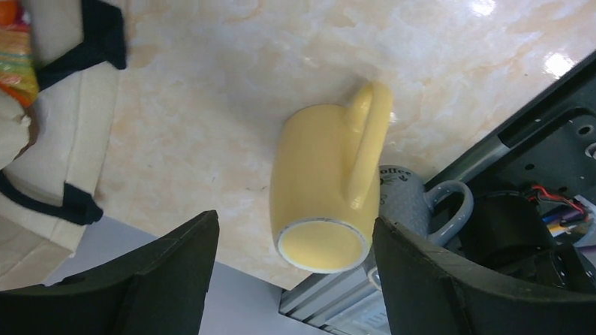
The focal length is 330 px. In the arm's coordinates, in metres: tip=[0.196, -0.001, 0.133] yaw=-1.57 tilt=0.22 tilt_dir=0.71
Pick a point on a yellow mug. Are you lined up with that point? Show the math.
Yellow mug: at (323, 184)
Where the gripper would land: (315, 106)
Error right in the picture ≈ 0.012 m
Error up in the picture ≈ -0.011 m
Picture right, in the arm's axes = (cos(yaw), sin(yaw)) = (cos(-1.57), sin(-1.57)) = (0.001, -1.000)
Picture up, in the arm's axes = (-sin(yaw), cos(yaw)) = (1.000, 0.001)
Move = error right * picture right + error up * picture up = 0.012 * (0.001, -1.000) + (-0.011) * (1.000, 0.001) = (-0.011, -0.012) m
Goal = tip + move = (0.196, -0.001) + (-0.011, -0.012) = (0.185, -0.013) m
Distance to move = sqrt((-0.011)^2 + (-0.012)^2) = 0.016 m
Lined up (within 0.02 m)? 0.016 < 0.02, so yes
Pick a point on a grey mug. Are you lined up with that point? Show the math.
Grey mug: at (407, 204)
Where the gripper would land: (315, 106)
Error right in the picture ≈ 0.077 m
Error up in the picture ≈ -0.063 m
Picture right, in the arm's axes = (cos(yaw), sin(yaw)) = (cos(-1.57), sin(-1.57)) = (0.001, -1.000)
Picture up, in the arm's axes = (-sin(yaw), cos(yaw)) = (1.000, 0.001)
Move = error right * picture right + error up * picture up = 0.077 * (0.001, -1.000) + (-0.063) * (1.000, 0.001) = (-0.063, -0.077) m
Goal = tip + move = (0.196, -0.001) + (-0.063, -0.077) = (0.133, -0.078) m
Distance to move = sqrt((-0.063)^2 + (-0.077)^2) = 0.099 m
Lined up (within 0.02 m)? 0.099 >= 0.02, so no
